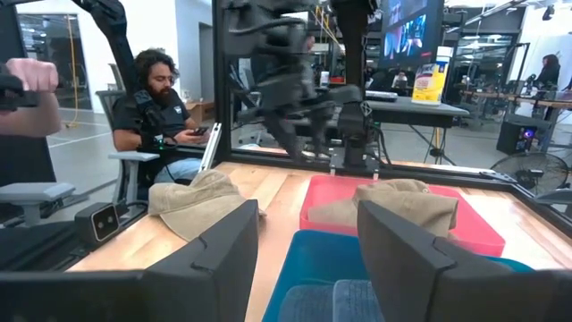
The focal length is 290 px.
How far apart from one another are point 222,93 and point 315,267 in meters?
0.561

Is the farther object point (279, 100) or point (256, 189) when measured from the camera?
point (256, 189)

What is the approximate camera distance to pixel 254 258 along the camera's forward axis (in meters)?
0.093

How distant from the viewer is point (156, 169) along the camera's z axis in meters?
0.909

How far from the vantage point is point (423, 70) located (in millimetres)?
1095

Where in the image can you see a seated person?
[165,106]

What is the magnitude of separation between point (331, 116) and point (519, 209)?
506 mm

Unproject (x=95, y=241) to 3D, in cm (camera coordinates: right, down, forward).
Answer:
(-27.4, 11.4, 41.5)

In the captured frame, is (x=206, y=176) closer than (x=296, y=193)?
Yes

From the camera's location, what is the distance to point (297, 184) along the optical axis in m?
0.688

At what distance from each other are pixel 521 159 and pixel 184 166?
3.749 m

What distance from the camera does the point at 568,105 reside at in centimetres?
331.2

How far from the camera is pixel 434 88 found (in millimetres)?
1101

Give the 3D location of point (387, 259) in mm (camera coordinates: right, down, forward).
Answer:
(29, 28, 82)

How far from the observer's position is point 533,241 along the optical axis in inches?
19.60

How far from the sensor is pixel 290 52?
1.316ft

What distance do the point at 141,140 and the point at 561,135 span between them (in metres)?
4.637
